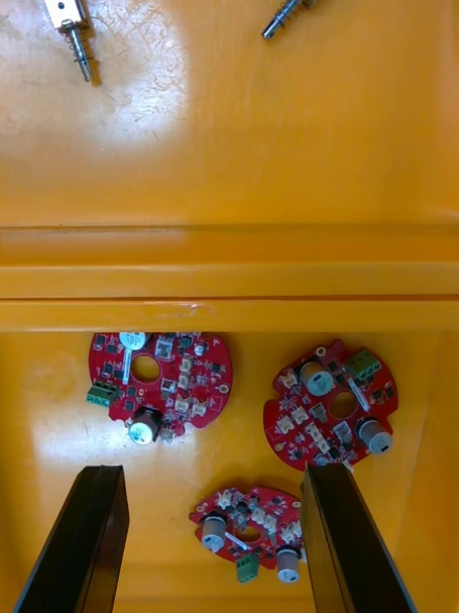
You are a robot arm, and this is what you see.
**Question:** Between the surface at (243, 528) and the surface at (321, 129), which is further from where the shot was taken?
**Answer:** the surface at (243, 528)

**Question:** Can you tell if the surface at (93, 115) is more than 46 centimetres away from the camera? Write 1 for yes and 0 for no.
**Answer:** 0

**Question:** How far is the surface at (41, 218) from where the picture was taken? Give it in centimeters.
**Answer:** 21.8 centimetres

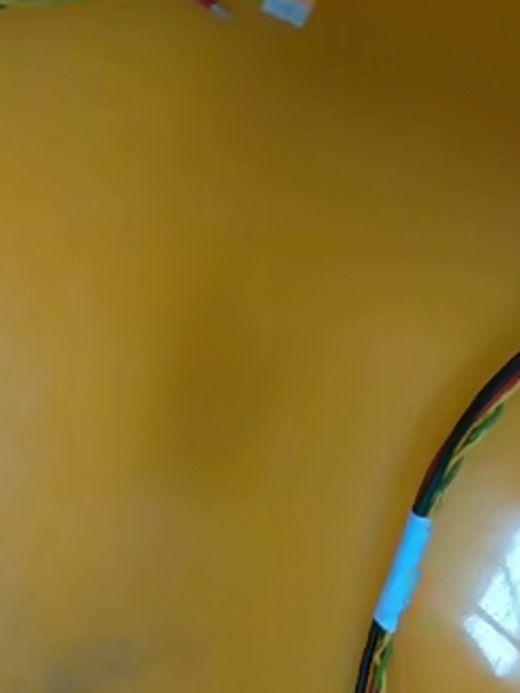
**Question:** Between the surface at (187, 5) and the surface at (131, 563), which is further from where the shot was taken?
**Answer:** the surface at (131, 563)

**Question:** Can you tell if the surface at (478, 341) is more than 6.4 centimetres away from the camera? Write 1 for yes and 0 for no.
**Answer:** 1

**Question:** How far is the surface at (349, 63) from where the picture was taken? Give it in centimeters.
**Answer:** 11.7 centimetres

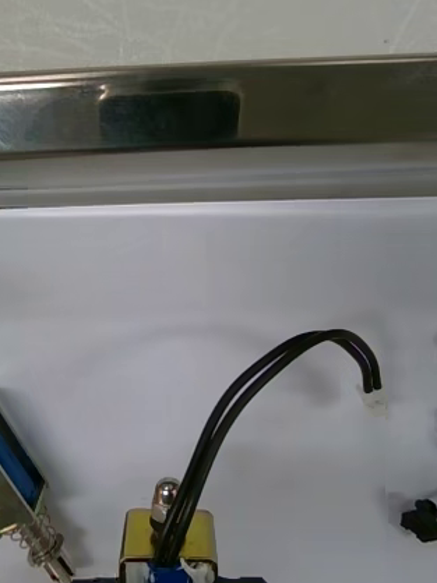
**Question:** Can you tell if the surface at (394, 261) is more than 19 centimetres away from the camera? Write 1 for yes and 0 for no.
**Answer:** 0

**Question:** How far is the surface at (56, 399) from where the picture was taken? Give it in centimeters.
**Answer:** 12.2 centimetres

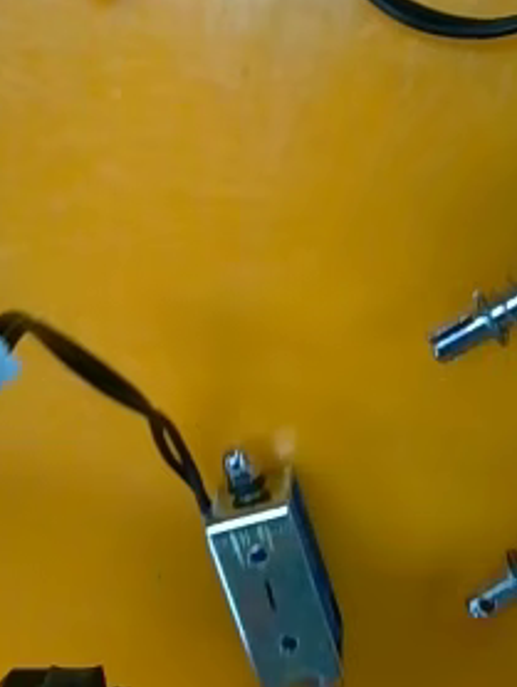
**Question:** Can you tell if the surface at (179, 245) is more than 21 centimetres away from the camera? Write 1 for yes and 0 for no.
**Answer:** 0

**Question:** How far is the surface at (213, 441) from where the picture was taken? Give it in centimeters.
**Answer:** 16.0 centimetres

